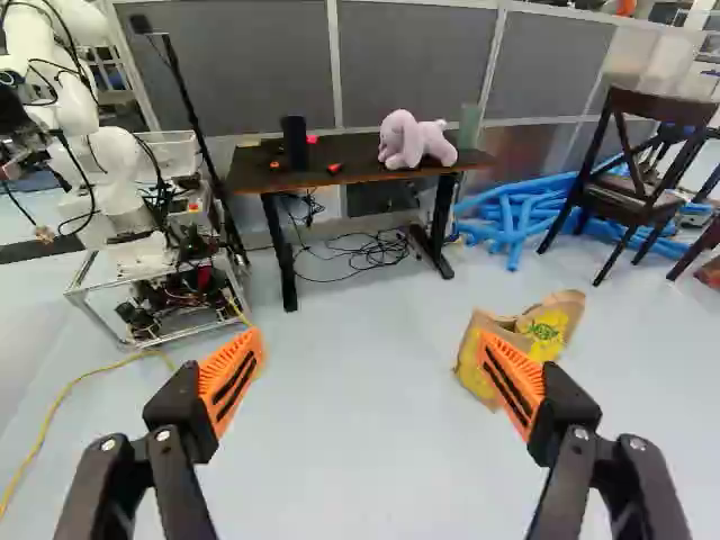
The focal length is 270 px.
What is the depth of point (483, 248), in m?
1.778
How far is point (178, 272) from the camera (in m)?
1.031
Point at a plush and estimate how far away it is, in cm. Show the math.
Location: (408, 140)
Edge pixels: (380, 140), (443, 136)
Size in pixels = √((443 - 380)² + (140 - 136)²) = 63 px
Physical size ≈ 24.7 cm
Depth = focal length × physical size / size in pixels = 270 × 24.7 / 63 = 105.9 cm
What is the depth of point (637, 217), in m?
1.266
